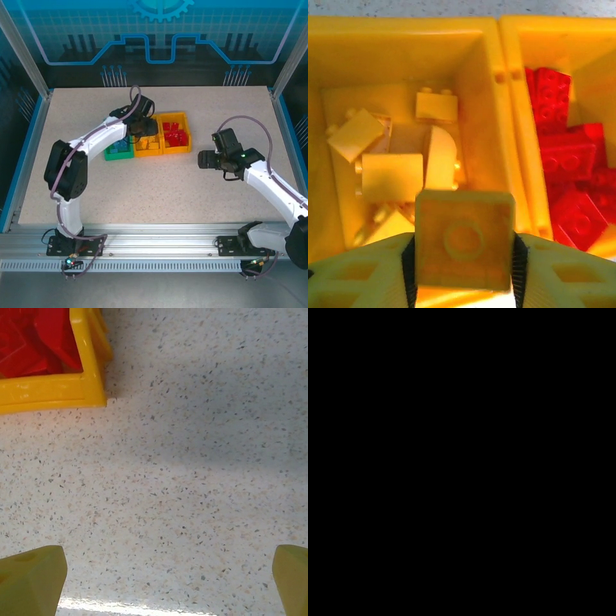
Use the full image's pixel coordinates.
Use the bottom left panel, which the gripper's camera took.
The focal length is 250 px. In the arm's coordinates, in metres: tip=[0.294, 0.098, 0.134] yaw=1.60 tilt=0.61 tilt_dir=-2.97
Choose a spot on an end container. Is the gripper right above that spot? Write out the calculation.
End container: at (36, 395)
Where the gripper would land: (182, 525)
Offset right in the image ≈ -0.111 m
Offset up in the image ≈ 0.103 m
Image right, in the arm's axes = (cos(yaw), sin(yaw)) = (cos(1.60), sin(1.60)) = (-0.029, 1.000)
Image up, in the arm's axes = (-sin(yaw), cos(yaw)) = (-1.000, -0.029)
Move = offset right × image right + offset up × image up = -0.111 × (-0.029, 1.000) + 0.103 × (-1.000, -0.029) = (-0.100, -0.114) m
Goal = tip + move = (0.294, 0.098) + (-0.100, -0.114) = (0.194, -0.016) m
Length of the move = √((-0.100)² + (-0.114)²) = 0.152 m
Lined up (within 0.02 m)? 0.152 ≥ 0.02, so no
